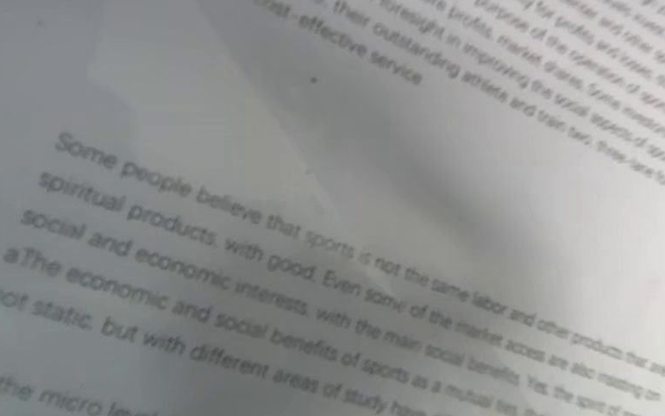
From the lens, point (596, 368) is about 0.128 m away.
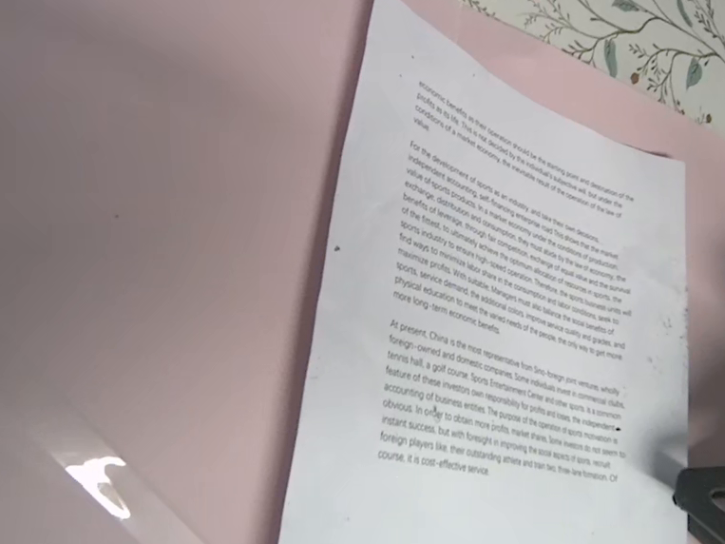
From the lens, point (353, 335) is about 0.250 m away.
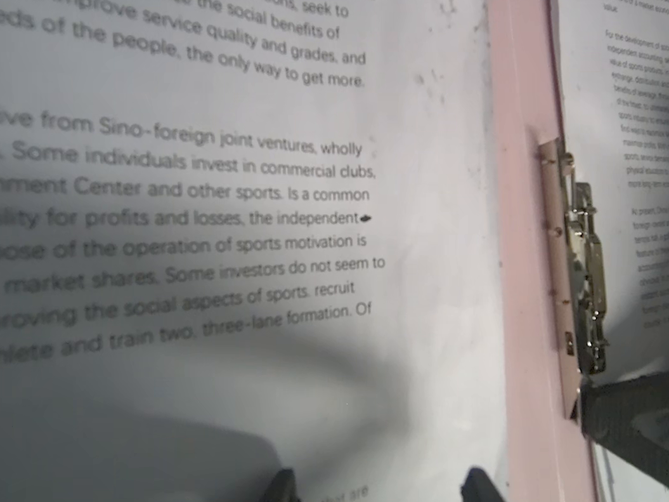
From the lens, point (144, 181) is about 0.091 m away.
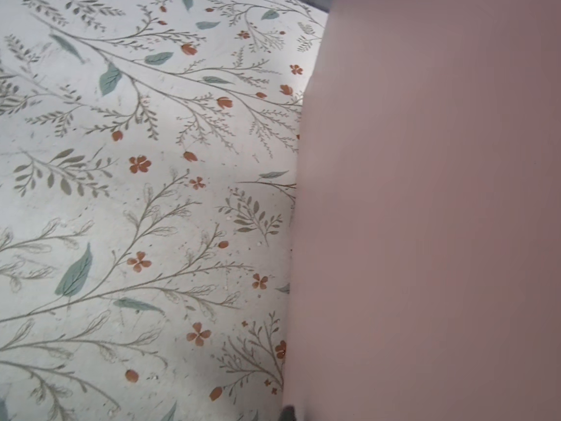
From the lens, point (163, 310) is about 0.217 m away.
